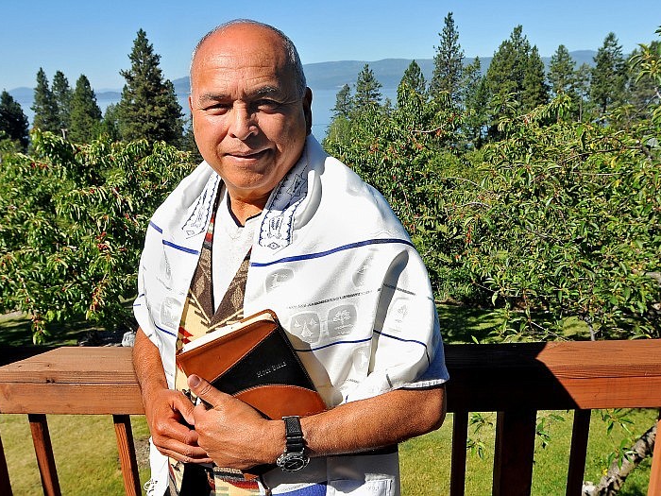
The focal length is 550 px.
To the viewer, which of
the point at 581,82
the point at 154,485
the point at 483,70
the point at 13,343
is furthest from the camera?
the point at 483,70

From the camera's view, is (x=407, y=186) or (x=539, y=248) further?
(x=407, y=186)

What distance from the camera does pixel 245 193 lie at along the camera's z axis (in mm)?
1256

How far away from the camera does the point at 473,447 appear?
2.81 m

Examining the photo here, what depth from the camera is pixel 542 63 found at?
50639 millimetres

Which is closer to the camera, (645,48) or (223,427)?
(223,427)

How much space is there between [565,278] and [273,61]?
2882 millimetres

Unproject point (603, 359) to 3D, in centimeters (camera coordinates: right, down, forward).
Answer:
(67, 27, 133)

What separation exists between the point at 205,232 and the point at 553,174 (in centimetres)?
321

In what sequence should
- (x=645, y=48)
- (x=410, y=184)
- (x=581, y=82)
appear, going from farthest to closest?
1. (x=581, y=82)
2. (x=410, y=184)
3. (x=645, y=48)

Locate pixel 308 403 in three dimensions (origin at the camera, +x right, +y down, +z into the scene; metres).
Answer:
(-0.05, 0.32, 1.12)

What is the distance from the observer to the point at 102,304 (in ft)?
22.4

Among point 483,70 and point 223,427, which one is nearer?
point 223,427

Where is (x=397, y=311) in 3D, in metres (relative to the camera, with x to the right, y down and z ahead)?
(0.13, 0.13, 1.08)

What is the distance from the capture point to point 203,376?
1.14 m

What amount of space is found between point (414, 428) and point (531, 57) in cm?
5551

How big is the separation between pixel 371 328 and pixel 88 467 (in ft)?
25.2

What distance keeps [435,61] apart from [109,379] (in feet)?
196

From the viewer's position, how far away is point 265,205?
1215 millimetres

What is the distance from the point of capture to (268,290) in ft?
3.73

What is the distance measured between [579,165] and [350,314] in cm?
330

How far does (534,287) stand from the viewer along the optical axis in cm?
367

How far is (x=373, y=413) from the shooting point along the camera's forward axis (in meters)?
1.06
